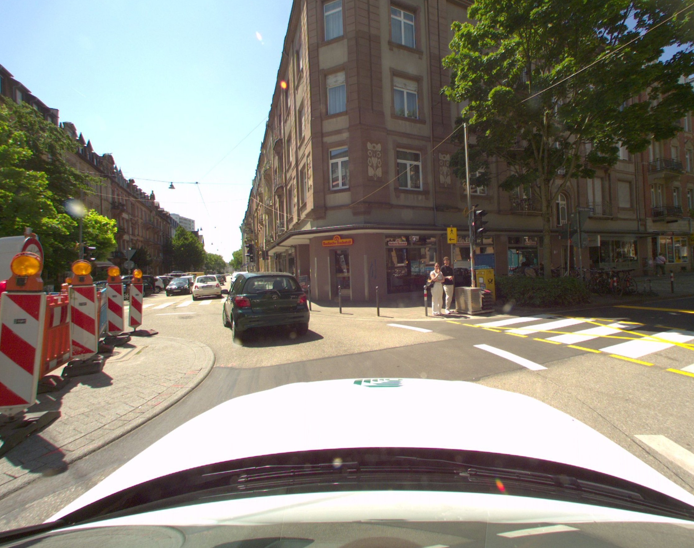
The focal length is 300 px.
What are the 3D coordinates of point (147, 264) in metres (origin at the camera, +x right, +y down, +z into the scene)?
(-31.30, -1.57, 50.97)

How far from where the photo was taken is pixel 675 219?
2129cm

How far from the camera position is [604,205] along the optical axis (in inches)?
776

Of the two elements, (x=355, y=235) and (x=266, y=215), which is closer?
(x=355, y=235)

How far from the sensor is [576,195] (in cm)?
1868

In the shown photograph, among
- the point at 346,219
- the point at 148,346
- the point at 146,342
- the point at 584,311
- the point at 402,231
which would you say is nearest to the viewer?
the point at 148,346

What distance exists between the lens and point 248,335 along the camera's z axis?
648cm

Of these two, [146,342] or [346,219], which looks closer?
[146,342]

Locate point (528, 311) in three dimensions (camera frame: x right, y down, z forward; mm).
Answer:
(5898, 1196, 9347)

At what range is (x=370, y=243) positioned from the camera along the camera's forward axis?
13692 millimetres

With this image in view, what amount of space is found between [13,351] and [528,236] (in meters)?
20.5

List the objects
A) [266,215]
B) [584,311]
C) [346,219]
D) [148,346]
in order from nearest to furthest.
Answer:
[148,346], [584,311], [346,219], [266,215]

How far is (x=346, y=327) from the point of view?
8.00 metres

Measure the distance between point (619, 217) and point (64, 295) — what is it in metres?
28.6

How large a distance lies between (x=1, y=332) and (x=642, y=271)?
31.2m

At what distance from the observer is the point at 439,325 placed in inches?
301

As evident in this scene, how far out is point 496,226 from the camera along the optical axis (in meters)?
16.4

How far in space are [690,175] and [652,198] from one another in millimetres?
6862

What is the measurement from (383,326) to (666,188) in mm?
30242

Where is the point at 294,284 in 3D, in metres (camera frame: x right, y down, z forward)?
(-1.33, 0.26, 8.00)

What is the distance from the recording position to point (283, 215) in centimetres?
2536

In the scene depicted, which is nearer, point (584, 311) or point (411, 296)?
point (584, 311)

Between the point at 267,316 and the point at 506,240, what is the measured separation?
49.1ft
